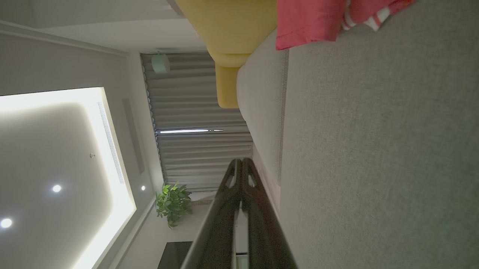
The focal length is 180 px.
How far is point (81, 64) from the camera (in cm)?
224.5
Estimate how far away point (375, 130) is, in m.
0.140
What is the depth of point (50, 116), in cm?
197.4
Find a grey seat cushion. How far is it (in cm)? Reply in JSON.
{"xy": [263, 72], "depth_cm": 65.9}
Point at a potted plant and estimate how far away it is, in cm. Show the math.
Pixel: (172, 201)
Opposite edges: (172, 187), (174, 226)
Size in the image = sqrt((174 - 172)**2 + (226 - 187)**2) = 39 px
True size ~ 71.1 cm
Depth = focal length * true size / size in the image = 180 * 71.1 / 39 = 328.2 cm
